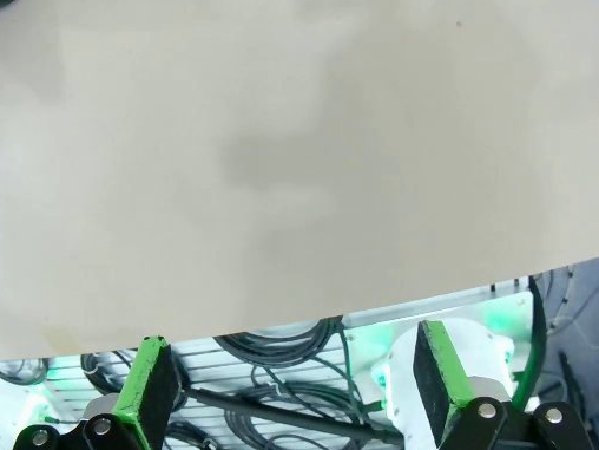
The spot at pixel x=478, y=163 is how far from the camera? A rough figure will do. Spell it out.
twenty-five centimetres
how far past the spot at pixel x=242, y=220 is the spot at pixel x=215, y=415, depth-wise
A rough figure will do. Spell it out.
thirty-seven centimetres
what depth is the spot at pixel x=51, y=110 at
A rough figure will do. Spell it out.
twenty-six centimetres
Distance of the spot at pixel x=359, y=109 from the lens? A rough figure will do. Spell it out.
twenty-four centimetres
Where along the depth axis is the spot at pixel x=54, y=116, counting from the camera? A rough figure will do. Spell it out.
twenty-six centimetres
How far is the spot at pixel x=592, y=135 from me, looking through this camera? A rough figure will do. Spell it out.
twenty-three centimetres
